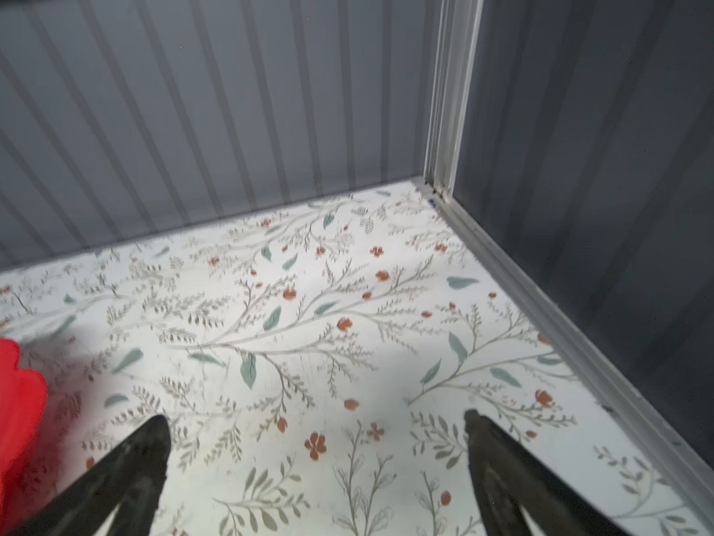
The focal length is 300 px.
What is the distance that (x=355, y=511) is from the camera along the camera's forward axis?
19.9cm

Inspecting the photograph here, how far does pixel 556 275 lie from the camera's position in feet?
1.155

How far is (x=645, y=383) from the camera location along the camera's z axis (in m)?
0.284

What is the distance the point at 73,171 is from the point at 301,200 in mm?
328

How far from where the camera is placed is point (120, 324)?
0.311 m

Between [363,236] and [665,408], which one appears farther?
[363,236]

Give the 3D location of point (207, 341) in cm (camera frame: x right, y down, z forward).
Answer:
(-15.4, 7.0, 29.3)

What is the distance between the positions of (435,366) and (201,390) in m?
0.206

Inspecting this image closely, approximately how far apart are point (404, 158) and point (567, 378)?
14.32 inches

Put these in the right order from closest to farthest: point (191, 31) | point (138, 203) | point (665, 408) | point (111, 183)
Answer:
point (665, 408), point (191, 31), point (111, 183), point (138, 203)

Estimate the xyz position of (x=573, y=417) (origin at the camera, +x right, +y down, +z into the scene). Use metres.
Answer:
(0.152, 0.099, 0.237)

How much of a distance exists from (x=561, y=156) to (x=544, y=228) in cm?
7.3

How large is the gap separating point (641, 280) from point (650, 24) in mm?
171

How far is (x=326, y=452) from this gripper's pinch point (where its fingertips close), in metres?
0.150

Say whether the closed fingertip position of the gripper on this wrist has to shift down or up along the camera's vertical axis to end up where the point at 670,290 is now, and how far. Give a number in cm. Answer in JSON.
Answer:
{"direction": "up", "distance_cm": 3.3}

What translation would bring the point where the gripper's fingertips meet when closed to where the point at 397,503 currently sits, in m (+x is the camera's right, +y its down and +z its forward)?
(0.037, 0.094, 0.107)

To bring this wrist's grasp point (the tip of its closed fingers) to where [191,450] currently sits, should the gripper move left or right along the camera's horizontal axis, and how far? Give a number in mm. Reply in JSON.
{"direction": "left", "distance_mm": 117}

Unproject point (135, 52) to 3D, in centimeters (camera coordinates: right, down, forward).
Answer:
(-26.3, -24.0, 32.1)

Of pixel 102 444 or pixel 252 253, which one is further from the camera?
pixel 252 253

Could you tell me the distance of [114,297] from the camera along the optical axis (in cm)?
34.1

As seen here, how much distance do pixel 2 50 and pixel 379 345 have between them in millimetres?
508

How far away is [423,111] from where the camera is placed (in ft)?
1.528

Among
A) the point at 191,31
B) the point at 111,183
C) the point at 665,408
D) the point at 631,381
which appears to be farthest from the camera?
the point at 111,183

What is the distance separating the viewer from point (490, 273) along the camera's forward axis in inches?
13.30

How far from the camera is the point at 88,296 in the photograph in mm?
345

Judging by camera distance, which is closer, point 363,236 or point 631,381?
point 631,381

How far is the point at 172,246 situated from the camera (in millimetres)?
405
